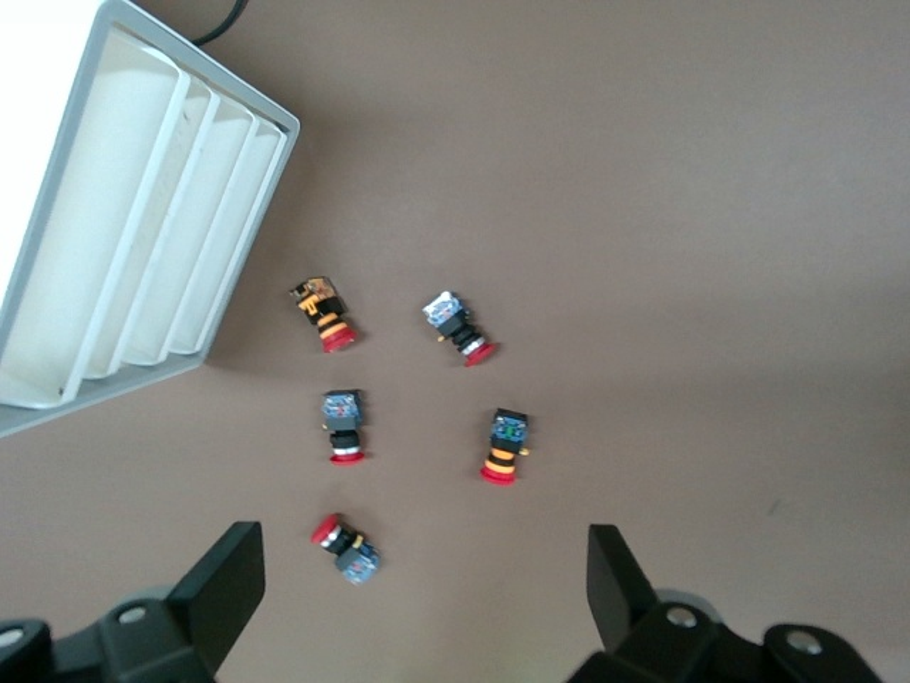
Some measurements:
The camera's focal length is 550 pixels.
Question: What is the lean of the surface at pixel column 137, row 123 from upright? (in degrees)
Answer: 6

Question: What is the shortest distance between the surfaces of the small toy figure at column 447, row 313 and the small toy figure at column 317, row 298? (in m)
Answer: 0.079

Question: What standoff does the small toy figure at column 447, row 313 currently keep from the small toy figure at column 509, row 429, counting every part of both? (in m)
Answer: 0.054

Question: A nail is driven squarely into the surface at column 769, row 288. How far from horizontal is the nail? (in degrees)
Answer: 90

